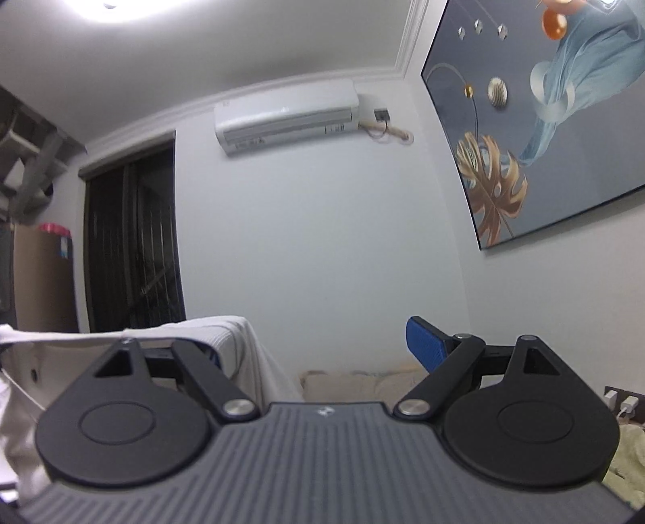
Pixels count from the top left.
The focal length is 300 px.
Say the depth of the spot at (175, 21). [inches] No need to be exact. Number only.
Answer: 40
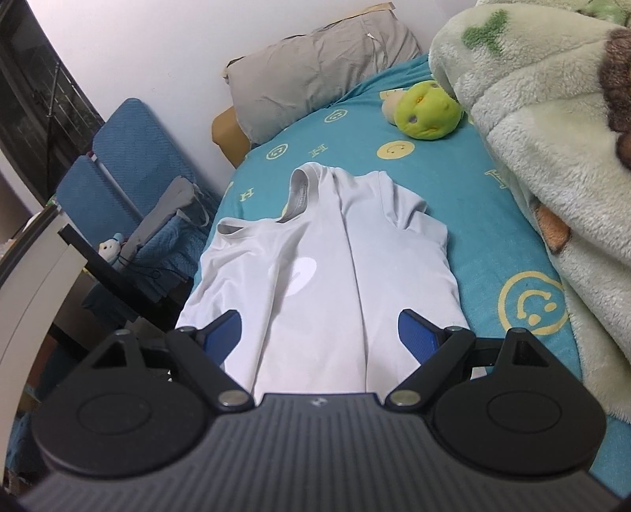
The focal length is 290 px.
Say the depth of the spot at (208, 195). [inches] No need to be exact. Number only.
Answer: 46
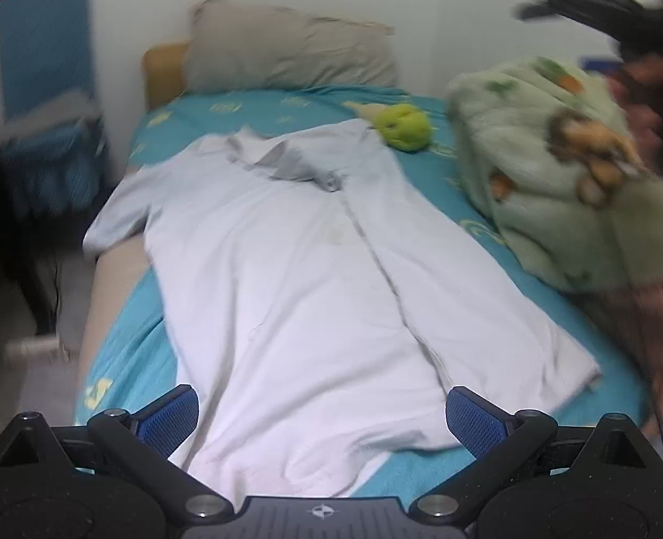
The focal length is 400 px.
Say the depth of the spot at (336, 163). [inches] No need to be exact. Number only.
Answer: 24
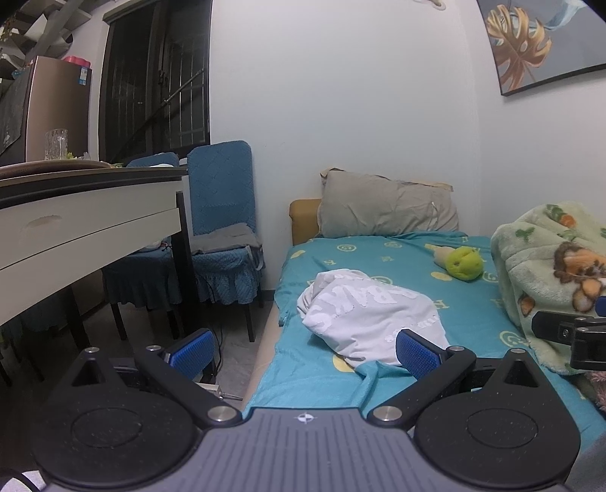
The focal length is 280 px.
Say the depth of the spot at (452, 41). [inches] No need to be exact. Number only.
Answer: 45
